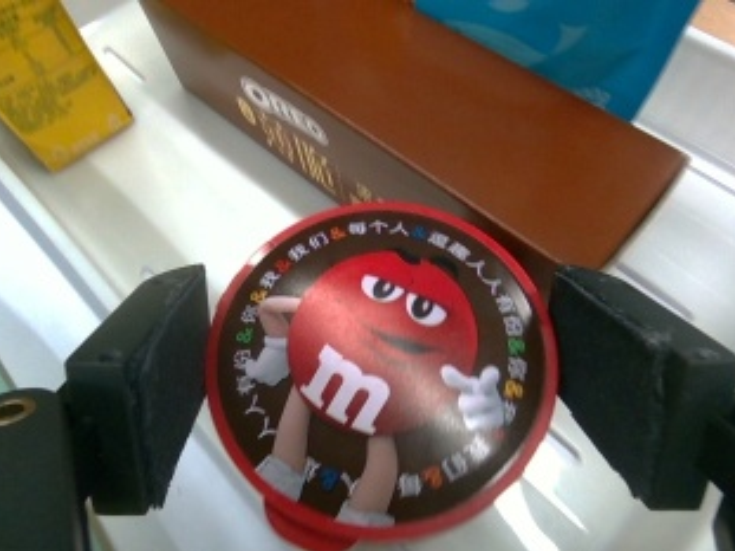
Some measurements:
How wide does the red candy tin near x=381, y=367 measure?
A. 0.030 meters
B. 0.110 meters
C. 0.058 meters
C
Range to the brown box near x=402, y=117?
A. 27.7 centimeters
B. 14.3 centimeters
B
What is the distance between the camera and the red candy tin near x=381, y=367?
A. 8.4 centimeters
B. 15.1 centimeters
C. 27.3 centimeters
A
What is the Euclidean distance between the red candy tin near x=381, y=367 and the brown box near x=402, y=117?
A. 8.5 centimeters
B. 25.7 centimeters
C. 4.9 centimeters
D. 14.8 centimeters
A
